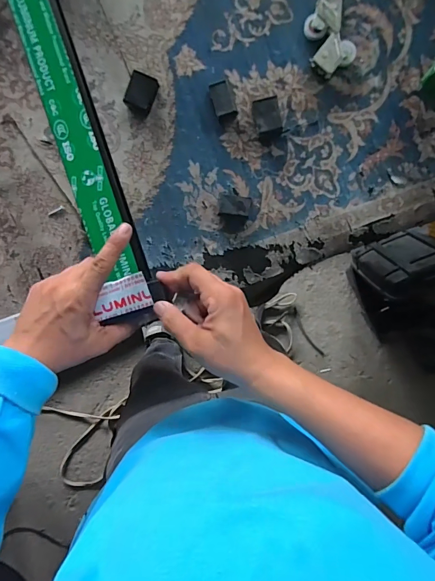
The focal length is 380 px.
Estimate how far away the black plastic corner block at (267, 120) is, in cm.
49.3
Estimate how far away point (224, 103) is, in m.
0.48
